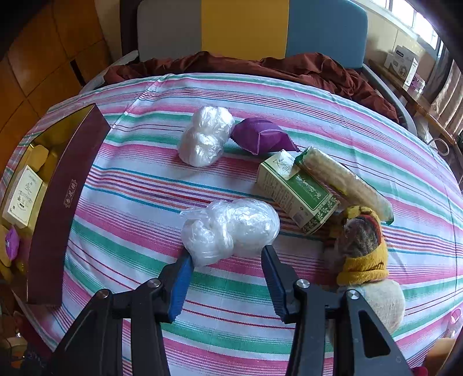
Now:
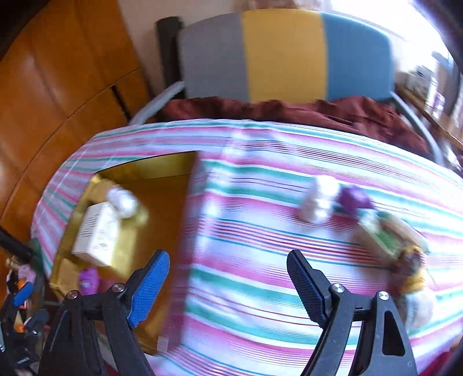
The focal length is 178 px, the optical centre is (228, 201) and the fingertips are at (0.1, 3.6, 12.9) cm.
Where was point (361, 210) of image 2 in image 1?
[274, 153]
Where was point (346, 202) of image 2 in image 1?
[246, 138]
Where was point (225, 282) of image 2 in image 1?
[90, 235]
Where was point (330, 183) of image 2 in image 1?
[218, 114]
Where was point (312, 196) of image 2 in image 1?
[191, 129]
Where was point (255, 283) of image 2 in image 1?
[113, 237]
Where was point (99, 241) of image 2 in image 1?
[17, 201]
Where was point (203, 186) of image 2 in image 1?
[103, 139]
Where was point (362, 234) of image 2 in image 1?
[266, 179]
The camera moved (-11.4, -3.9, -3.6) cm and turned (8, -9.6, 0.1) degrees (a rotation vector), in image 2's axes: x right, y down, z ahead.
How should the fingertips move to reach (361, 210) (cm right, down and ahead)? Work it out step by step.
Match in image 1: (274, 153)
Lens distortion: too large to triangulate
Estimated depth ≈ 18.5 cm
Right of the camera ≈ 17.5 cm
Down from the camera ≈ 1.2 cm
From the fingertips = (right, down, depth) − fingertips = (17.5, 1.2, 18.5) − (0.1, 3.6, 12.9) = (17.4, -2.4, 5.6) cm
If I closed now, would that point be between the fingertips? no
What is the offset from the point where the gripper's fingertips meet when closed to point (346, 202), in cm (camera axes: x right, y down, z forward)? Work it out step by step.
Match in image 1: (246, 138)
Lens distortion: too large to triangulate
Estimated depth ≈ 19.7 cm
Right of the camera ≈ 15.6 cm
Down from the camera ≈ 0.1 cm
From the fingertips = (right, down, depth) − fingertips = (15.6, 0.1, 19.7) − (0.1, 3.6, 12.9) = (15.5, -3.5, 6.8) cm
If I closed now, would that point be between the fingertips? no
